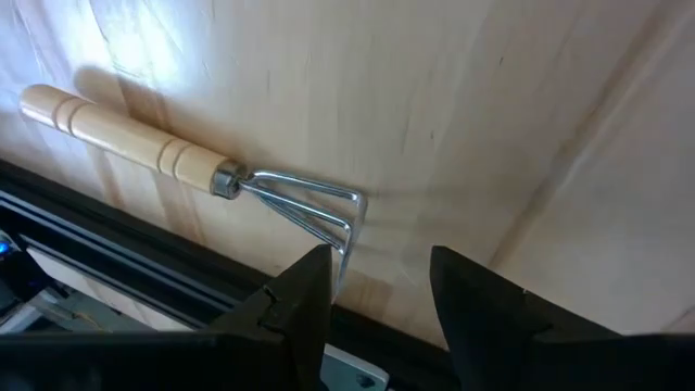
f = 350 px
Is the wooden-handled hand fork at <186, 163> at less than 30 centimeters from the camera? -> yes
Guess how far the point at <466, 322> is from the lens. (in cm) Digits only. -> 8.0
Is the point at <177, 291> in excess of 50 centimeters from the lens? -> no
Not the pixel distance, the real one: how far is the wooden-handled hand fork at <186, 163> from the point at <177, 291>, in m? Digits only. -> 0.114
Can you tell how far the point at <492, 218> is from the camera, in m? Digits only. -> 0.122
